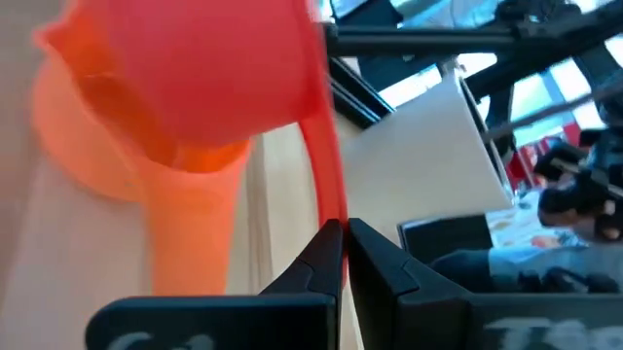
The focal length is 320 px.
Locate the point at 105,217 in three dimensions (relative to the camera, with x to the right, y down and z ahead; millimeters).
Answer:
(-95, 17, 142)

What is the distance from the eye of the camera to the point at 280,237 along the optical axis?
24.3 centimetres

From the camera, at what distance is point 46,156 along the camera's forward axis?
0.428ft

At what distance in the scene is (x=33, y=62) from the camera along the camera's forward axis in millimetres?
138

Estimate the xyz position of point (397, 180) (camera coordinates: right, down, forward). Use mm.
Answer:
(74, 1, 281)

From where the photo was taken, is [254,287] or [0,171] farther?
[254,287]

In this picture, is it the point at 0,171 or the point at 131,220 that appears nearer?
the point at 0,171

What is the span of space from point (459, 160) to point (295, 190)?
5.47 inches

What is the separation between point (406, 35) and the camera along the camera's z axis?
0.33 meters

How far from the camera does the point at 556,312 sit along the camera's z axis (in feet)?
0.12

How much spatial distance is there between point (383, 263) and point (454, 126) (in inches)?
8.18

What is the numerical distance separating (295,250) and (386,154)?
0.12 metres

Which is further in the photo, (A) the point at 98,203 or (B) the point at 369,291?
(A) the point at 98,203

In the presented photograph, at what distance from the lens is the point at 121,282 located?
0.14 meters

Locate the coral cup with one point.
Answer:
(146, 185)

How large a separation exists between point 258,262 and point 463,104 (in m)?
0.20

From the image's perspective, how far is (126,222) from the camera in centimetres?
14.9

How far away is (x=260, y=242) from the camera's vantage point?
0.22 m
